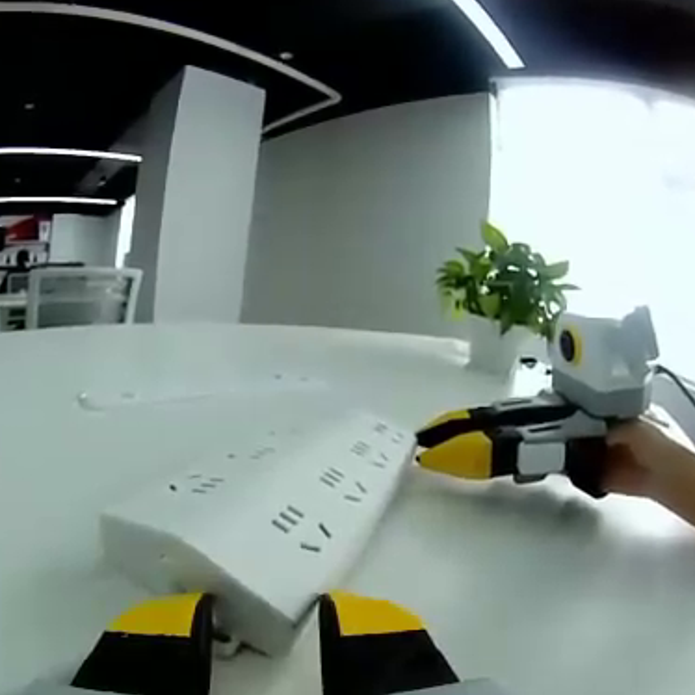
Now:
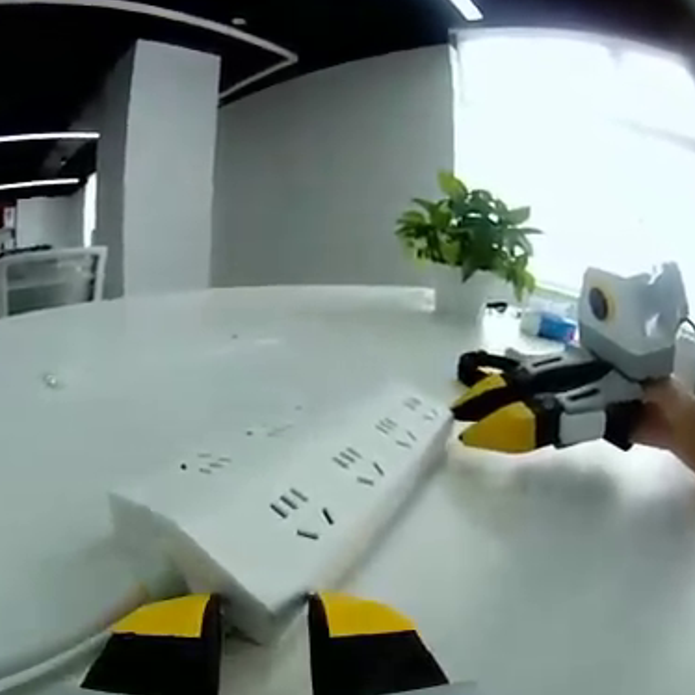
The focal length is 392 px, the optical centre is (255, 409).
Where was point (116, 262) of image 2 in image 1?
[149, 287]
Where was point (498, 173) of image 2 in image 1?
[532, 226]
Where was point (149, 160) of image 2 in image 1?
[189, 189]
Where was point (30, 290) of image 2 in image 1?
[61, 306]
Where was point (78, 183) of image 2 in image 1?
[116, 204]
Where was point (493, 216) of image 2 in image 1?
[532, 270]
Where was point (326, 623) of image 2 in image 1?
on the gripper
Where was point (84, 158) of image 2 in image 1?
[124, 180]
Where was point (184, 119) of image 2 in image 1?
[227, 151]
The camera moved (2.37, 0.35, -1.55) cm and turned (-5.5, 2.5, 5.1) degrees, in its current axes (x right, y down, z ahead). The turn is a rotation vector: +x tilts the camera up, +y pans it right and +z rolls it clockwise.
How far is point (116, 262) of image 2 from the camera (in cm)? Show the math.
Match in image 1: (149, 287)
Lens distortion: too large to triangulate
Depth: about 245.5 cm
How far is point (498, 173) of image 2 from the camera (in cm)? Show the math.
Match in image 1: (532, 226)
Lens distortion: too large to triangulate
Depth: about 161.2 cm
